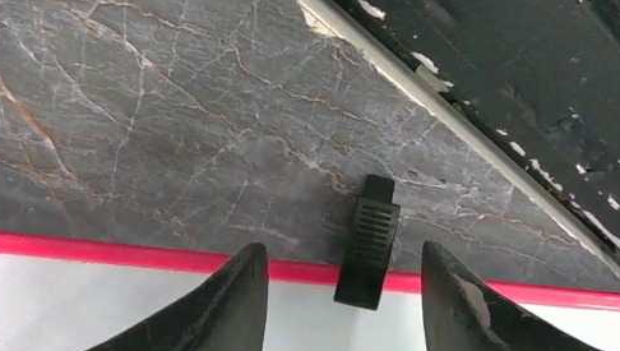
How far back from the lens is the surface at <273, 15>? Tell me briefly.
It's roughly 0.142 metres from the lens.
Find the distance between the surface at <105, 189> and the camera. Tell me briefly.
Around 0.184 metres.
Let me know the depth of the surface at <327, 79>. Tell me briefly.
0.152 metres.
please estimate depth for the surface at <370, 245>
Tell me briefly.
0.156 metres.
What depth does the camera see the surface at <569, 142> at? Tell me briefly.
0.159 metres, roughly.
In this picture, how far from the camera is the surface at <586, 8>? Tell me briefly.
That's 0.133 metres.
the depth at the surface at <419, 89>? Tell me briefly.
Around 0.152 metres.
